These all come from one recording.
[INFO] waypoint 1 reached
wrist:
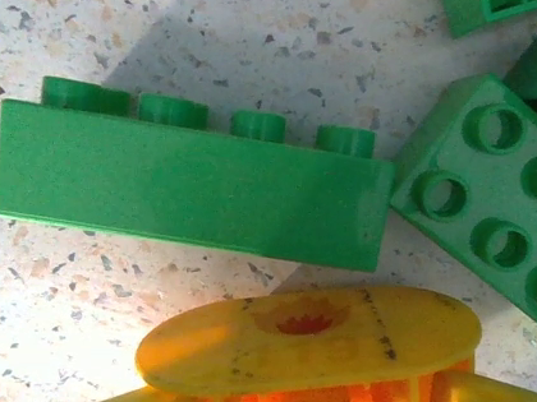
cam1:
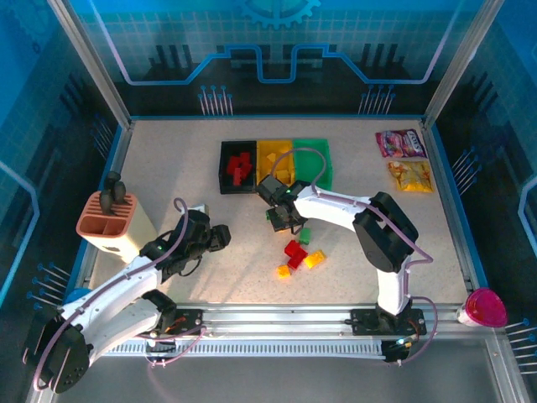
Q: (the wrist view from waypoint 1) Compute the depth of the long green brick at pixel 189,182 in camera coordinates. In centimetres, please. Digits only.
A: 8.2
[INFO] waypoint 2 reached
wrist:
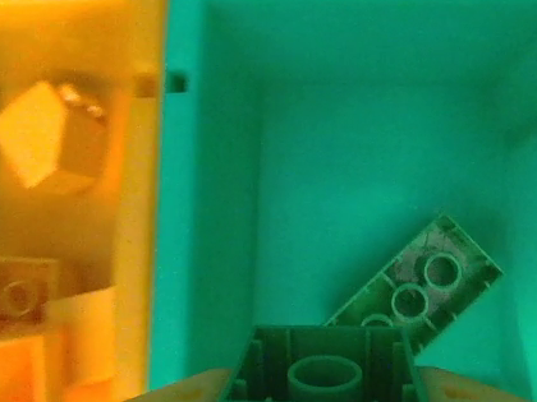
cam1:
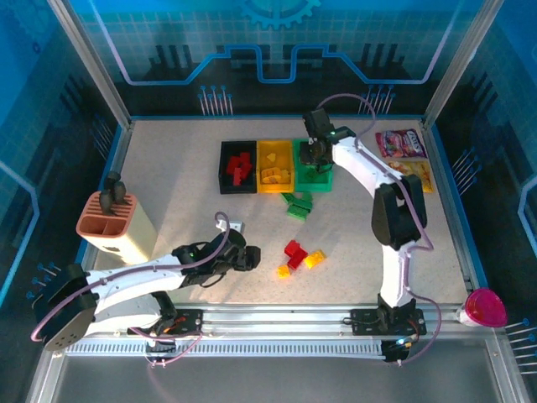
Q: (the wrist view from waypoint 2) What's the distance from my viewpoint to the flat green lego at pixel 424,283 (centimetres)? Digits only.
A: 17.6
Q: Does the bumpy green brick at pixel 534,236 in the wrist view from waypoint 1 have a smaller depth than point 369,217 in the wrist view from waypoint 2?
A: Yes.
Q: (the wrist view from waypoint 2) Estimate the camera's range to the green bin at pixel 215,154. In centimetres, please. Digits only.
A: 15.3
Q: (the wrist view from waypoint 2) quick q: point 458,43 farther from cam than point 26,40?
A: No.
